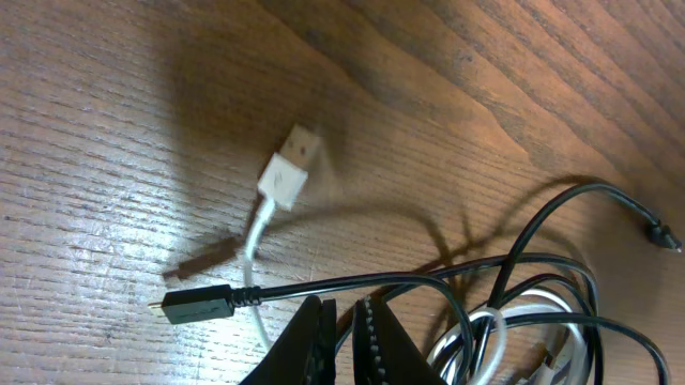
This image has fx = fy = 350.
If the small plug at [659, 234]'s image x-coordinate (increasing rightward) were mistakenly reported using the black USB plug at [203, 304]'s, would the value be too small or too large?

too small

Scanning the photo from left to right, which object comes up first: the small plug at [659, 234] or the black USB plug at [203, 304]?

the black USB plug

